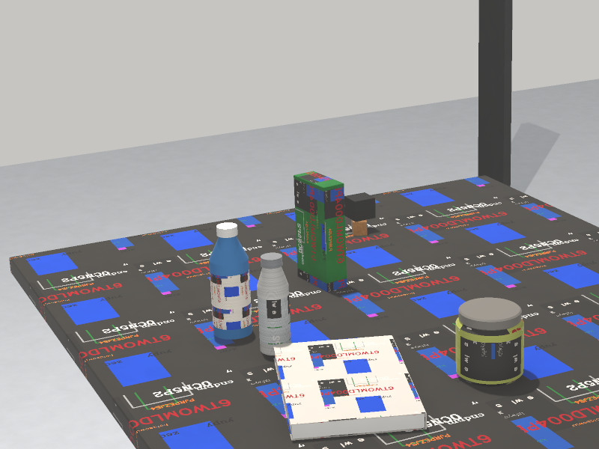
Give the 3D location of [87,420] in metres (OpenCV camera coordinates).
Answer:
(-0.587, 0.546, 3.679)

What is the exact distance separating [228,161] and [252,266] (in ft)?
13.084

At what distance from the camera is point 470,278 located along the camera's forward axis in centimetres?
210.7

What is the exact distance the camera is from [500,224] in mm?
2354

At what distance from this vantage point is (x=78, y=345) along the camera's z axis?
191.2 cm

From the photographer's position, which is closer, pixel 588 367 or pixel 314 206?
pixel 588 367

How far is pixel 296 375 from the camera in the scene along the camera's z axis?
68.34 inches

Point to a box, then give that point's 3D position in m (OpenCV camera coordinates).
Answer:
(320, 230), at (0.033, 0.010, 2.051)

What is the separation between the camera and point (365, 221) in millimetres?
2315

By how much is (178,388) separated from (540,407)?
1.555 feet

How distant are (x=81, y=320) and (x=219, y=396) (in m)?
0.358

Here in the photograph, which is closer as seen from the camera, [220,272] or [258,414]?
[258,414]

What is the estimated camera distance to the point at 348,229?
7.740ft

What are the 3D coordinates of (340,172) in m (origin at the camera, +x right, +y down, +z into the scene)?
(0.182, -0.232, 5.914)

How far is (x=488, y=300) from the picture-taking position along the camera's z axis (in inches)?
69.47

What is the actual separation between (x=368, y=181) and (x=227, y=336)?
389.2cm

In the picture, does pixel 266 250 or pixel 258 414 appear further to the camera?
pixel 266 250

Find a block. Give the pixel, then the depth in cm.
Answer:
(359,206), 231.0 cm

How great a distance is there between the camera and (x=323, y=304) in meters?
2.023
